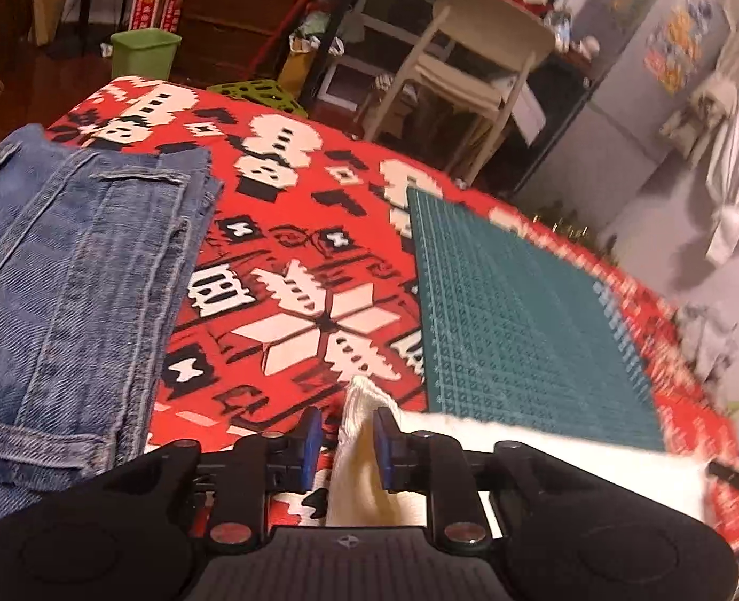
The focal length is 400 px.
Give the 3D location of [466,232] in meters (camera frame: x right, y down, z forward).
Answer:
(0.089, -0.063, 0.355)

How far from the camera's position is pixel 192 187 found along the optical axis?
214 millimetres

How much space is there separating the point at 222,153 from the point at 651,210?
5.991ft

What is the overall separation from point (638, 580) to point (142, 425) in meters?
0.155

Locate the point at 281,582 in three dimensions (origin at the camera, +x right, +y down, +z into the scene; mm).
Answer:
(-12, 40, 46)

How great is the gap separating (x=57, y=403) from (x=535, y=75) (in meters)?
1.738

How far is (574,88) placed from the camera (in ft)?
4.068

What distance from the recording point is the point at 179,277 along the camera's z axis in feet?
0.622

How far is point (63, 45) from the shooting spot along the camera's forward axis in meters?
1.213

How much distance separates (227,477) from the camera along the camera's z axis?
0.246ft

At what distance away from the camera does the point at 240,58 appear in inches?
50.23

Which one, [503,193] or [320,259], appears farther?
[503,193]

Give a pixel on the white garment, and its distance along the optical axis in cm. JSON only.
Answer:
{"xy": [616, 470], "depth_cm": 23.3}

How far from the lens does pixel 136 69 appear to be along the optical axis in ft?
3.383

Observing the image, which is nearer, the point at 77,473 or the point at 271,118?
the point at 77,473

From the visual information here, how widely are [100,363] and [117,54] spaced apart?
1475 mm

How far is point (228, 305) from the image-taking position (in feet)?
0.663

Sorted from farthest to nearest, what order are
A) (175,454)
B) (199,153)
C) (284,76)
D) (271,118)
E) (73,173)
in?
(284,76), (271,118), (199,153), (73,173), (175,454)
